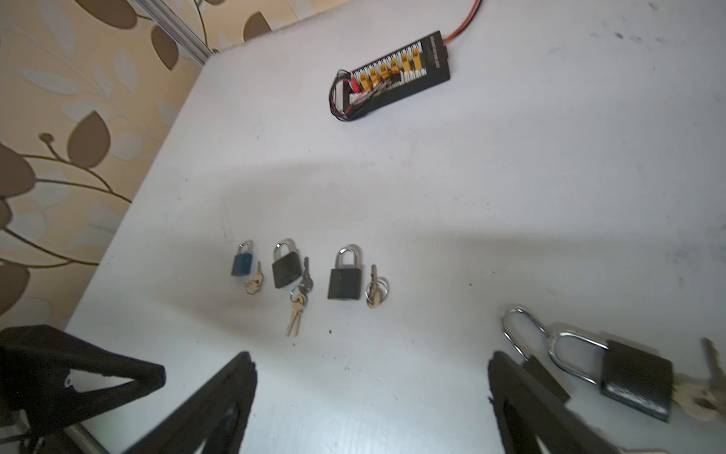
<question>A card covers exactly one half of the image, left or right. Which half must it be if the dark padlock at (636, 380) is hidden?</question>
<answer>Right.</answer>
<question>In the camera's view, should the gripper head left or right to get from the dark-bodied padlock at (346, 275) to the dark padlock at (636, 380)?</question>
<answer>Right.</answer>
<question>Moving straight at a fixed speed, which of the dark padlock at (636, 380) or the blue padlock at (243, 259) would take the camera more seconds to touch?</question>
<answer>The blue padlock.</answer>
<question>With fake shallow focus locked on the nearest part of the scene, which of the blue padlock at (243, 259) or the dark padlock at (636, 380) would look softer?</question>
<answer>The blue padlock.</answer>
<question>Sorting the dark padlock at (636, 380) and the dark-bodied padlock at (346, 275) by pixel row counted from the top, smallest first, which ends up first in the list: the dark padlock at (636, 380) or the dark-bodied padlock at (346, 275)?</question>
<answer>The dark-bodied padlock.</answer>
